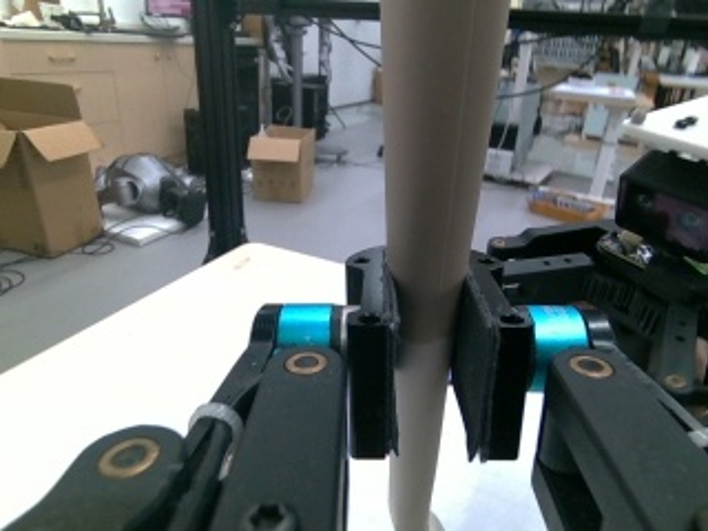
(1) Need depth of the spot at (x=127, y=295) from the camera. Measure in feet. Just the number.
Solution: 5.9
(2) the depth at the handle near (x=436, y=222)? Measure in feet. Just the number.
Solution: 0.3
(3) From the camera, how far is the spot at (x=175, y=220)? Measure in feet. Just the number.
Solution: 7.8
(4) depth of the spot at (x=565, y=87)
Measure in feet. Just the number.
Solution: 10.5
